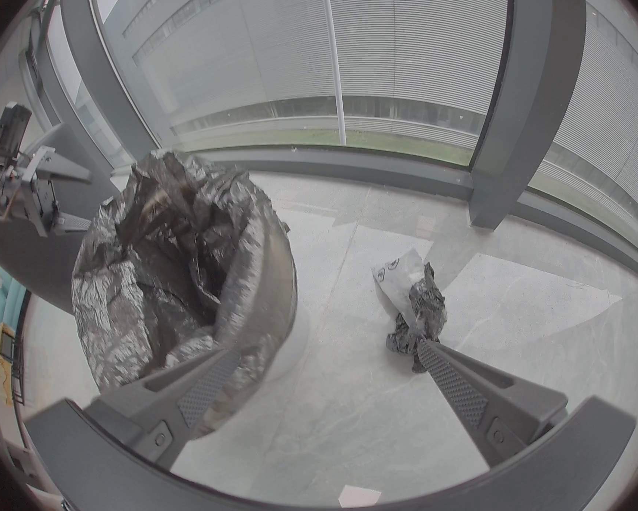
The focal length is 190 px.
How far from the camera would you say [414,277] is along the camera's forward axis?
258 millimetres

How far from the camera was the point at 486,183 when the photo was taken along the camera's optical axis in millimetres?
303

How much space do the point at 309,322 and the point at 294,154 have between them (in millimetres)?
481

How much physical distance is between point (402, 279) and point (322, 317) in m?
0.152

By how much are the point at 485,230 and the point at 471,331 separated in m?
0.244

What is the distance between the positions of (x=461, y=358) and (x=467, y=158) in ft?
1.770

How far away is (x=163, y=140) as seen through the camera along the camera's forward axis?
2.471 ft

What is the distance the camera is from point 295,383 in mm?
277

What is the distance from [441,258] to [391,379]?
245mm

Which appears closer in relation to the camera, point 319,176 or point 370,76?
point 370,76

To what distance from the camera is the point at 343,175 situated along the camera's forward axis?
50.1 centimetres

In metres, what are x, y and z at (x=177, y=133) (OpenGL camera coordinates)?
(-0.675, 0.567, -0.687)

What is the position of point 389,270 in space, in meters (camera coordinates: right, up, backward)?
(0.112, -0.025, -0.294)

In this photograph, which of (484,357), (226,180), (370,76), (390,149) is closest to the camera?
(226,180)

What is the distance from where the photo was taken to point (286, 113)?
48.3cm

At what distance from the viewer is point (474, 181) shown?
0.363 meters

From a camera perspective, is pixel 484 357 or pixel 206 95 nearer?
pixel 484 357

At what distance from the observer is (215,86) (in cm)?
45.1

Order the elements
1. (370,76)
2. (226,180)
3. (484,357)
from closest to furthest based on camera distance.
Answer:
(226,180) → (484,357) → (370,76)

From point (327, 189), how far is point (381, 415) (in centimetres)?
50.6

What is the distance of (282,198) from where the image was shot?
515 millimetres

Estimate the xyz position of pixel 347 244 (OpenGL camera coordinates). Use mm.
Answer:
(61, 23, -401)

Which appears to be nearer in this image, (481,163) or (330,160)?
(481,163)
